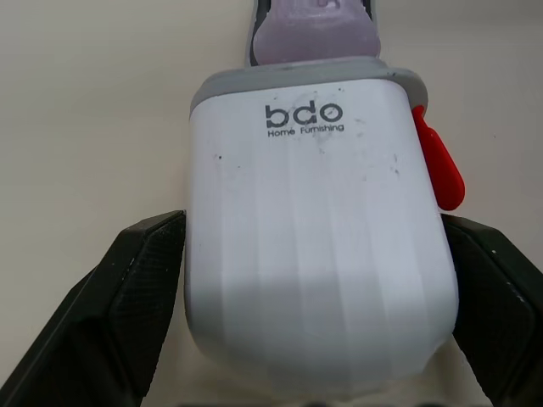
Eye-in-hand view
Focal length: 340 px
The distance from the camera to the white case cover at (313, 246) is 0.07 meters.
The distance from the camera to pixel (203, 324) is 0.07 meters.
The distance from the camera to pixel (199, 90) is 0.09 meters.
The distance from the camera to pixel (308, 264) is 0.07 meters.
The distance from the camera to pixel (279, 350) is 0.07 meters.
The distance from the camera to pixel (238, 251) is 0.07 meters.
